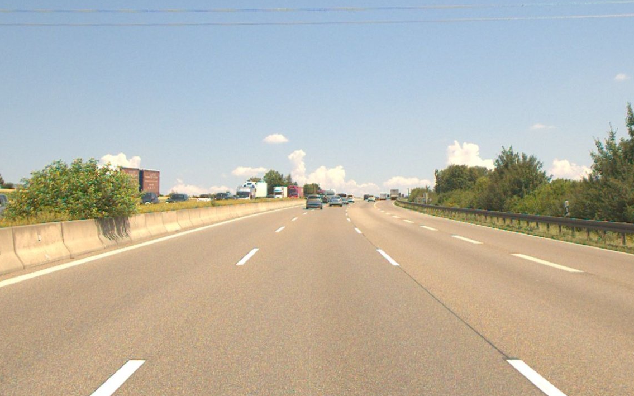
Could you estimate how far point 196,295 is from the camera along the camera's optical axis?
13.9 metres

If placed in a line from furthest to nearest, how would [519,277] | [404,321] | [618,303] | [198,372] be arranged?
[519,277], [618,303], [404,321], [198,372]

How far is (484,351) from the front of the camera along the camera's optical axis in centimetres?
908

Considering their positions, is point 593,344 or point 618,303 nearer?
point 593,344

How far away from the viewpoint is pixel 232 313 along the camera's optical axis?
1176 cm

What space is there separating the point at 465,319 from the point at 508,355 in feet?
8.49

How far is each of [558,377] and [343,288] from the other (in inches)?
298

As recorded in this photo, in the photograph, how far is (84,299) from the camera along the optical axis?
1324cm

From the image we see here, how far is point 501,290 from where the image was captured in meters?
15.1

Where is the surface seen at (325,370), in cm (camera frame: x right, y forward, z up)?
(8, 805, -147)

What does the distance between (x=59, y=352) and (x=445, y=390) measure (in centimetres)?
384

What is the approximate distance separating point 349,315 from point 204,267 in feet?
26.1

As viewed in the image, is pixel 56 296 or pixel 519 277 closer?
pixel 56 296

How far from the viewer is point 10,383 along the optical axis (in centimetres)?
733

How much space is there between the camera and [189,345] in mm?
9248

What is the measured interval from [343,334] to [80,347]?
2815 millimetres

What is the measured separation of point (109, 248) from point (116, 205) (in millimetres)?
1408

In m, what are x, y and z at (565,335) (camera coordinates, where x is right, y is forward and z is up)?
(2.82, 10.21, -1.49)

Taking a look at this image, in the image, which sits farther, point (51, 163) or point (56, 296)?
point (51, 163)

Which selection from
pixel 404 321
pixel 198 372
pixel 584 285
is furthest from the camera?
pixel 584 285

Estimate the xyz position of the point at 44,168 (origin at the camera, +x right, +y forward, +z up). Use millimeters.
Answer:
(-7610, 25307, 779)

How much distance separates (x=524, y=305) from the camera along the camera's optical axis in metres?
12.9

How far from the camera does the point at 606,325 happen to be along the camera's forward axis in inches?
436
